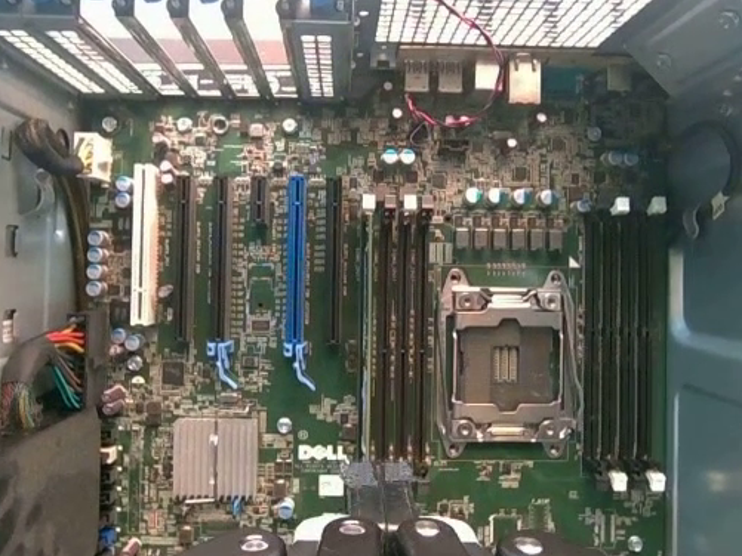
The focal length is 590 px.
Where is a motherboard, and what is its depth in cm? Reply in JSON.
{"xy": [342, 286], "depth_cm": 32.1}
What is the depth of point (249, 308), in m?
0.322
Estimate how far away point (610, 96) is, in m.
0.322
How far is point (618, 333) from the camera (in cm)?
32.3
